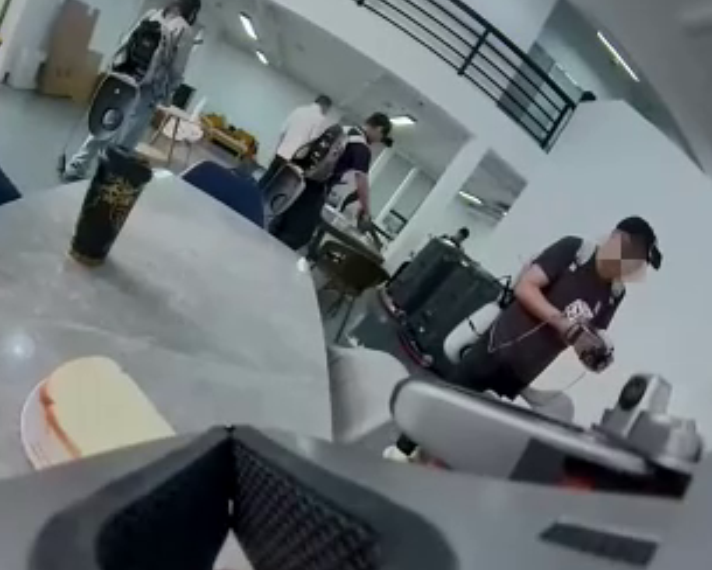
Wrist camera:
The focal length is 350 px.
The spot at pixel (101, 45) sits 317.9 cm from the camera.
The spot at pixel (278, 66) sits 506.7 cm from the camera.
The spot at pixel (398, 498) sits 7.5 cm from the camera.
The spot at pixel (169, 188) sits 89.7 cm from the camera.
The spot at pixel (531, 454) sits 12.9 cm from the camera.
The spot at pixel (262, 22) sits 409.8 cm from the camera.
